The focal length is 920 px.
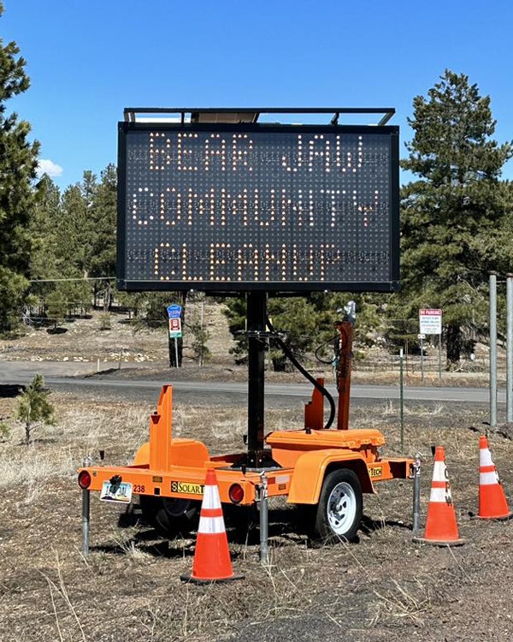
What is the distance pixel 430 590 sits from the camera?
5863 mm

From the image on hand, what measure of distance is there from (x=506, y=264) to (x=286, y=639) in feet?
123

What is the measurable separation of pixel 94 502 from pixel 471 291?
33.8 m

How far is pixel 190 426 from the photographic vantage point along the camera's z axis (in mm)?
19125

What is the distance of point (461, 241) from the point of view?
41188 millimetres

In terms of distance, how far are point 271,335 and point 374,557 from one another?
2104 mm

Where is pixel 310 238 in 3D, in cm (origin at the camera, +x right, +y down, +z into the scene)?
(46, -70, 777)

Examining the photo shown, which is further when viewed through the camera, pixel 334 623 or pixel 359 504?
pixel 359 504

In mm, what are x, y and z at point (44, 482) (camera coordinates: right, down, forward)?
(-2528, 1925, 10945)

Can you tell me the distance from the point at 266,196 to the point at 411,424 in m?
11.7

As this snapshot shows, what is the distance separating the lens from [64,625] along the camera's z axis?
5273mm

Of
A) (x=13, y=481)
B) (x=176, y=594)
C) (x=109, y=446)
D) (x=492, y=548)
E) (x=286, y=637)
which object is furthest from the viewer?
(x=109, y=446)

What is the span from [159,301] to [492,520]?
44545mm

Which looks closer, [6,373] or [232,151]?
[232,151]

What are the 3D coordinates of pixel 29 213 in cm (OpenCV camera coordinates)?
(-509, -241, 2055)

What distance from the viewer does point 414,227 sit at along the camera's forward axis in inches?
1679

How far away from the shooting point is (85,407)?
24203 millimetres

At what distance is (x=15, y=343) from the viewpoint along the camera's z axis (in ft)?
225

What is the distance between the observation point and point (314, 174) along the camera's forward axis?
25.7ft

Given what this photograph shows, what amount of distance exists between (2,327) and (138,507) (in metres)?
23.3

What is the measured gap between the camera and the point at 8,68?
69.3 feet

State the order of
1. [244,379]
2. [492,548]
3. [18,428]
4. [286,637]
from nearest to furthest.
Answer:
[286,637] → [492,548] → [18,428] → [244,379]

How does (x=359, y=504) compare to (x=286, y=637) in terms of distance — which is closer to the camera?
(x=286, y=637)
